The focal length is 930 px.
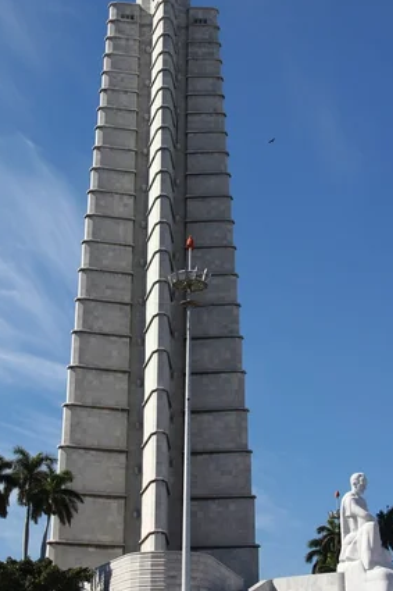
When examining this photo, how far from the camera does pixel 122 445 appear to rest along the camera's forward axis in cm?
5995

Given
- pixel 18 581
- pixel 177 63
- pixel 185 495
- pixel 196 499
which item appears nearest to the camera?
pixel 185 495

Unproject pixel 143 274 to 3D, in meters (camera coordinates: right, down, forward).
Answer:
(-3.74, -1.48, 65.53)

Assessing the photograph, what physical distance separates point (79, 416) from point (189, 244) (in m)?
25.1

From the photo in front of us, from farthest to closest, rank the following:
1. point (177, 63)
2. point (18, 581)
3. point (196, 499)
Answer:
point (177, 63), point (196, 499), point (18, 581)

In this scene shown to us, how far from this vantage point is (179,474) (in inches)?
2320

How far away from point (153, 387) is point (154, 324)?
419 cm

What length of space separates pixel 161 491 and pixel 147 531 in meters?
2.34

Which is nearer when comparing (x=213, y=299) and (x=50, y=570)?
(x=50, y=570)

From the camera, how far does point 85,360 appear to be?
61679 mm

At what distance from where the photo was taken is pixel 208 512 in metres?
58.3

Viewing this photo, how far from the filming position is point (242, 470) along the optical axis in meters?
59.4

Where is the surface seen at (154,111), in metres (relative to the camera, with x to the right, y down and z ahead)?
(-3.09, -13.58, 68.30)

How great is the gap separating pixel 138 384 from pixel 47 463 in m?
10.5

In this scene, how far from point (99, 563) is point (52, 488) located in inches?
283

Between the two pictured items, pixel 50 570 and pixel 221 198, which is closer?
pixel 50 570

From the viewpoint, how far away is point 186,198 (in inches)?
2677

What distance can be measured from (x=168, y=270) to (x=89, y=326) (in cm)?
695

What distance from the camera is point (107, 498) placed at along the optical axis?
192ft

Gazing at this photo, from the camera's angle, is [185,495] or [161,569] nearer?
[185,495]

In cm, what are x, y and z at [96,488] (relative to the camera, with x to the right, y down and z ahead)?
(-629, 1213, 5843)

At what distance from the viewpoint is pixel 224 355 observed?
62.4 meters

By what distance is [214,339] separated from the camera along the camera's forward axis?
207 feet
